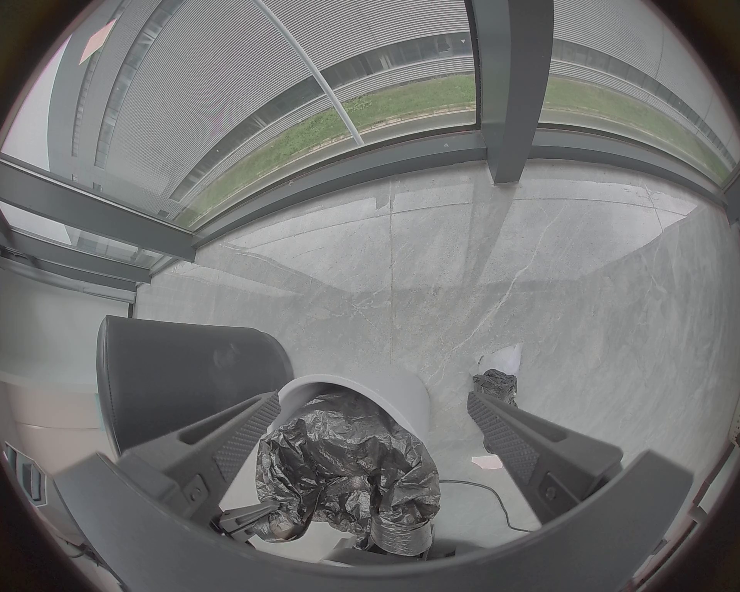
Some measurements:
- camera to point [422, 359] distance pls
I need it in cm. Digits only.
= 39.5
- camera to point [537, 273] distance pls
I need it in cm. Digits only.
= 31.9
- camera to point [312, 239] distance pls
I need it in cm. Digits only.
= 54.6
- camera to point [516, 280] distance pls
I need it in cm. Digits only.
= 33.6
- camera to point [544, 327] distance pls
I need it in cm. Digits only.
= 30.5
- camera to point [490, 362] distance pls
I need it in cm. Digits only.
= 32.5
